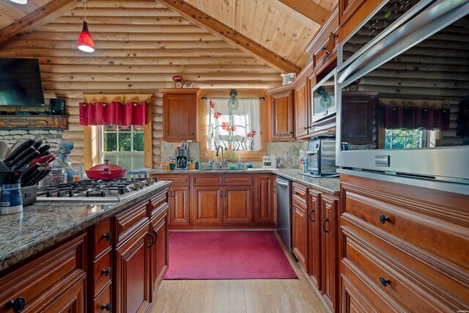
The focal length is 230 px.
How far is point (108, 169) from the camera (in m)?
1.712
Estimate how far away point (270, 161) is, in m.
3.930
